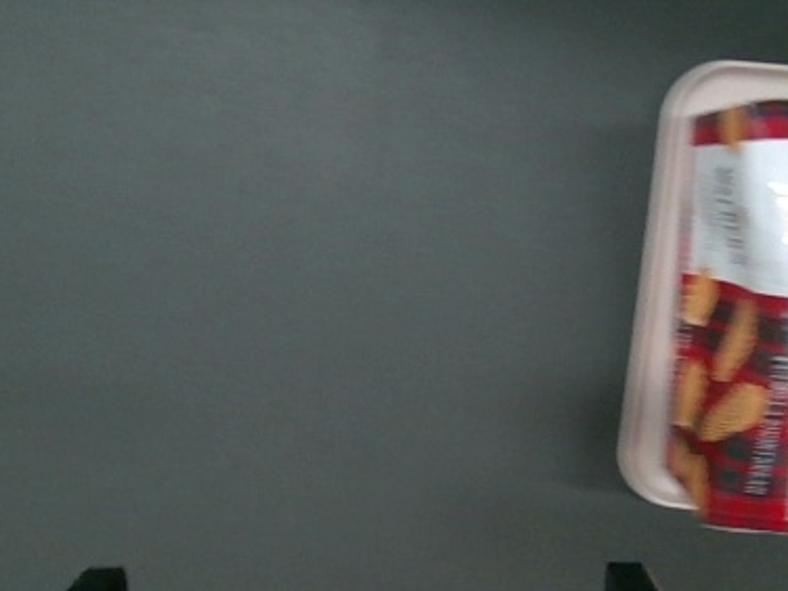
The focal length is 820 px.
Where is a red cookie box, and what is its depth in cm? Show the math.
Location: (742, 313)
Edges: (718, 524), (765, 101)
Size in the image = √((765 - 718)² + (524 - 101)²) = 426 px
Physical size ≈ 20.0 cm
Depth = focal length × physical size / size in the image = 820 × 20.0 / 426 = 38.5 cm
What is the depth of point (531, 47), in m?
0.469
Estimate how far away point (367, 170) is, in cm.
48.7
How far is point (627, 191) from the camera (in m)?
0.474
